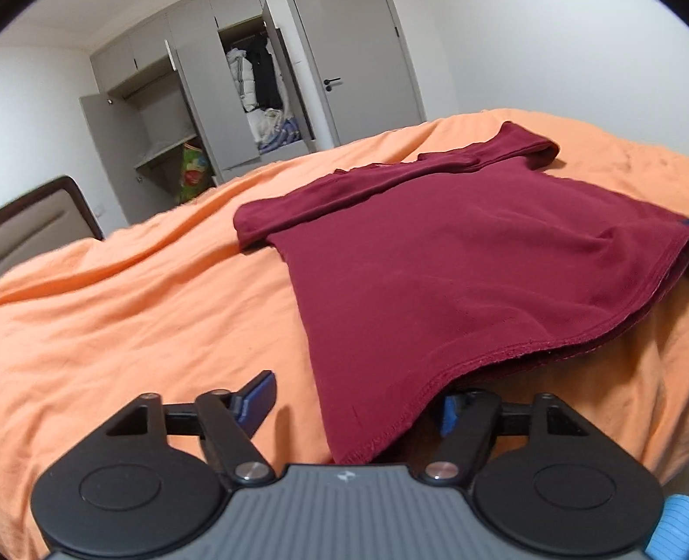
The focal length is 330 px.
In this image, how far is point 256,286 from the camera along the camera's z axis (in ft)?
1.054

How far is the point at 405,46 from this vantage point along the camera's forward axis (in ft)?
8.149

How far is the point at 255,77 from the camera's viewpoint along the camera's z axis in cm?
252.9

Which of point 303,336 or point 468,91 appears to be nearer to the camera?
point 303,336

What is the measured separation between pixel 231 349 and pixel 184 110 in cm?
353.7

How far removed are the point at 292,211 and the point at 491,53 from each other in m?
2.554

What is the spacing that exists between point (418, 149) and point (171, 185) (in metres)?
3.283

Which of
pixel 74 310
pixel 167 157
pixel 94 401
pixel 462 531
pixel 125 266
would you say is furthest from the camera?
pixel 167 157

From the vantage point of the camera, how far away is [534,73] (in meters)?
1.627

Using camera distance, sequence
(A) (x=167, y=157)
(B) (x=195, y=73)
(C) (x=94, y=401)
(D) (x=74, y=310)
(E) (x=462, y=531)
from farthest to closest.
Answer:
1. (A) (x=167, y=157)
2. (B) (x=195, y=73)
3. (D) (x=74, y=310)
4. (C) (x=94, y=401)
5. (E) (x=462, y=531)

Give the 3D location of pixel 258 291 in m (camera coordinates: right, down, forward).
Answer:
(-0.084, 0.011, 0.315)

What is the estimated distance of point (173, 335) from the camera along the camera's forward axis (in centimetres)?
27.8

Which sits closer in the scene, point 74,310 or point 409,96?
point 74,310

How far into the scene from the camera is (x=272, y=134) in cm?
271.7

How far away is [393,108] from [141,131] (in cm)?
260.2

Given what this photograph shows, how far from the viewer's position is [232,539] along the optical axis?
46mm

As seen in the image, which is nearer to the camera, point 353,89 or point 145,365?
point 145,365

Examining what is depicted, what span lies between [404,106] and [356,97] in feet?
1.528

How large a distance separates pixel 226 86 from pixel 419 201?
2.838 metres

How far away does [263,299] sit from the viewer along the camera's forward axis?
301mm

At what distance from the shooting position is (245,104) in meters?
2.590

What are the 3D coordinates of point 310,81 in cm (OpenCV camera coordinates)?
(-31.0, -177.5, 254.7)

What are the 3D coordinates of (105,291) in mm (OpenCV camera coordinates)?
(-334, 11, 370)
